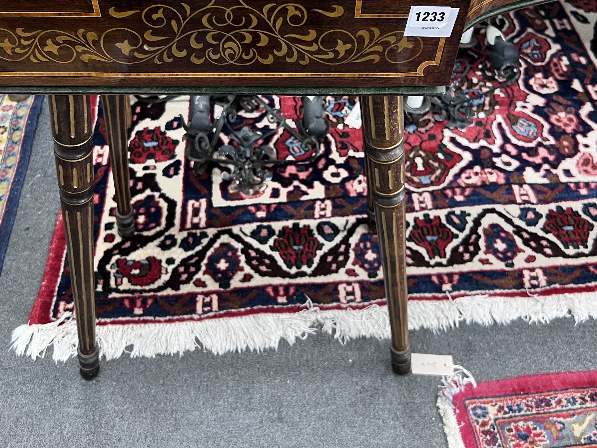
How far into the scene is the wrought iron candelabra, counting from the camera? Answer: 1.49 m
